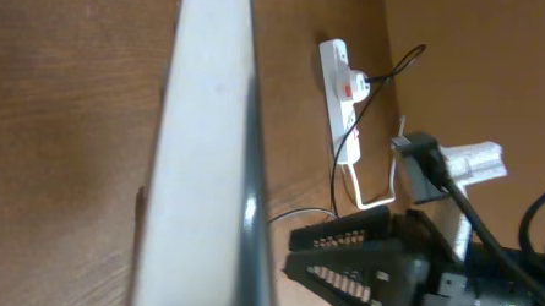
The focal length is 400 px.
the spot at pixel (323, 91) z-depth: 0.672 m.
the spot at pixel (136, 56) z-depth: 0.348 m.
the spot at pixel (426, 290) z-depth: 0.251 m.
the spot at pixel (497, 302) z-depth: 0.262 m.
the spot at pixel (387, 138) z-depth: 0.941 m.
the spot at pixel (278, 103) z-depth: 0.548 m.
